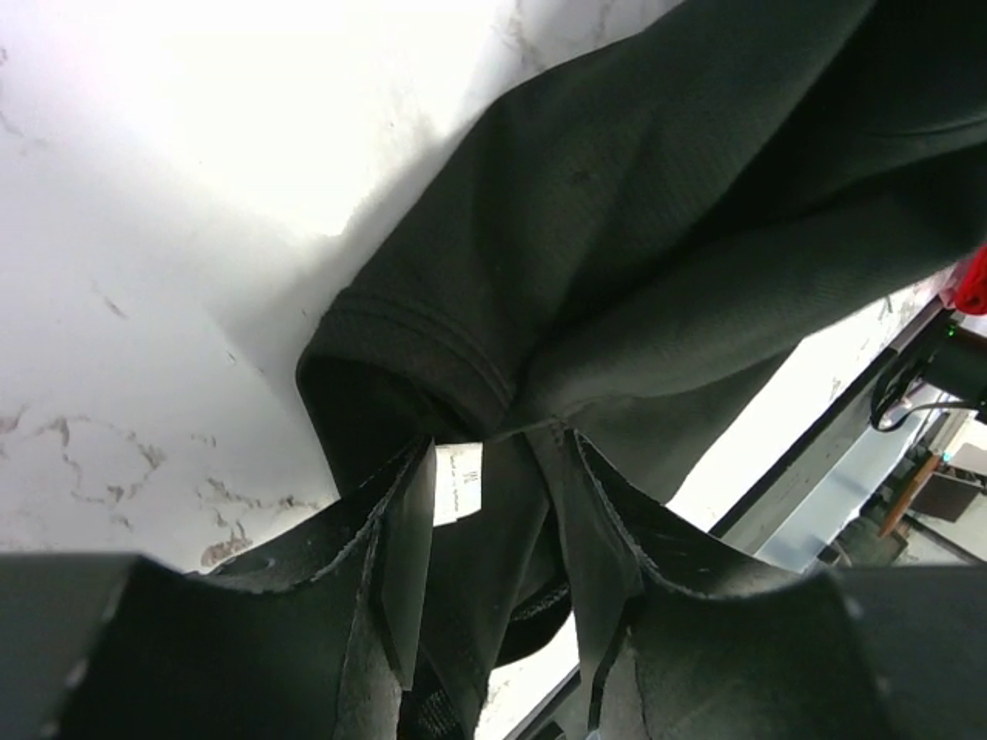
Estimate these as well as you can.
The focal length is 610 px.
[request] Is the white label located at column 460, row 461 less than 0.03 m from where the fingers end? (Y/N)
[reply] Y
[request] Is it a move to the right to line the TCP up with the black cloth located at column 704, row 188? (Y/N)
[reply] Y
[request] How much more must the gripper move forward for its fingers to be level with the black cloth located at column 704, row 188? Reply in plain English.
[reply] To be level with the black cloth located at column 704, row 188, the gripper must still advance 0.016 m.
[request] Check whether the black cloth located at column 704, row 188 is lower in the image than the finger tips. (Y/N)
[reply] N.
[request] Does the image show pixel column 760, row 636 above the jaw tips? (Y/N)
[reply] N.
